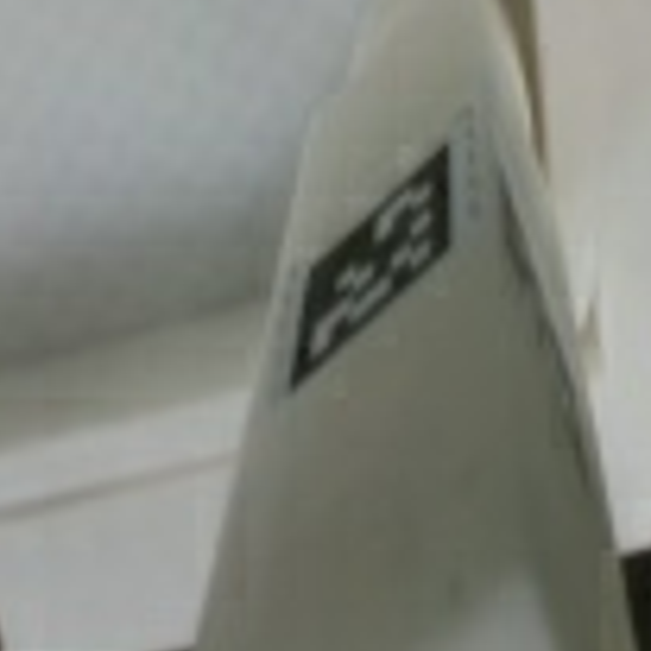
Depth reading at point <331, 293>? Answer: approximately 11.8 cm
Now find how far the tagged white leg @ <388, 439> is from point <249, 97>. Not visible? Then just say 'none'. Answer: approximately 11.7 cm
